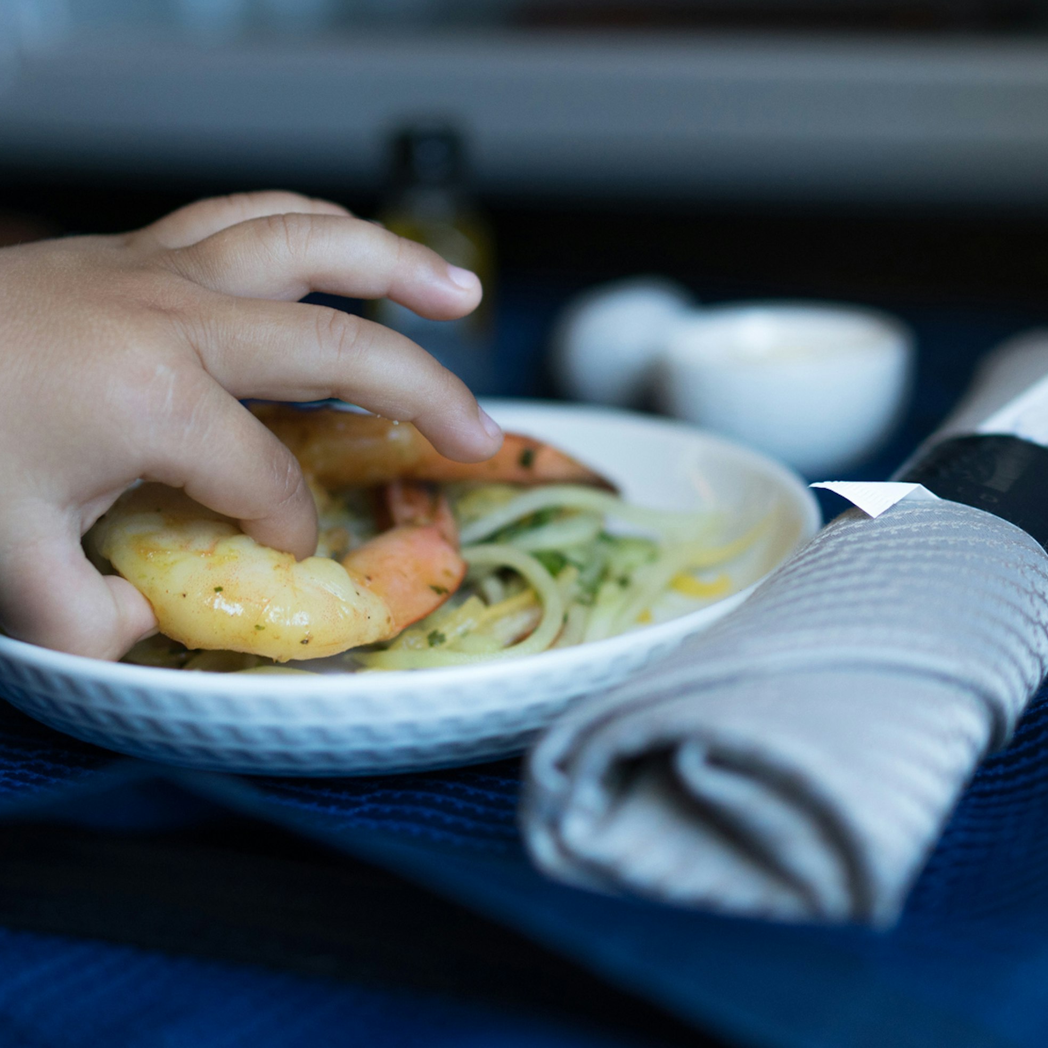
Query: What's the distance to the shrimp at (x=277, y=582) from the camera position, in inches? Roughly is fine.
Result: Looking through the camera, the shrimp at (x=277, y=582) is about 17 in away.
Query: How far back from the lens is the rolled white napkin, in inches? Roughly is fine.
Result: The rolled white napkin is at a depth of 15 in.
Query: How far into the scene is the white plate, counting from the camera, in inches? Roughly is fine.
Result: The z-distance from the camera to the white plate is 16 in.
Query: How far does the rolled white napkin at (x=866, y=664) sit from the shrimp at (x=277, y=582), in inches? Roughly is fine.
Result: Between the shrimp at (x=277, y=582) and the rolled white napkin at (x=866, y=664), the distance is 4 in.
